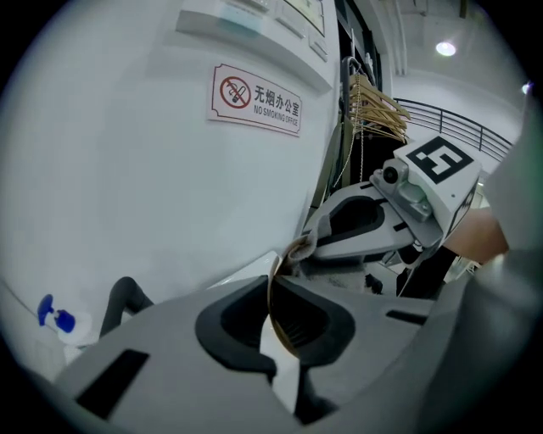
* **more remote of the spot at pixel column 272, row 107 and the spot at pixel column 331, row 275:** the spot at pixel column 272, row 107
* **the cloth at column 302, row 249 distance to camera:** 4.5 inches
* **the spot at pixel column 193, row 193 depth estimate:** 8.3 inches
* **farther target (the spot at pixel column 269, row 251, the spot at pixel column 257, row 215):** the spot at pixel column 269, row 251
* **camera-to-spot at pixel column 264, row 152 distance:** 11.1 inches
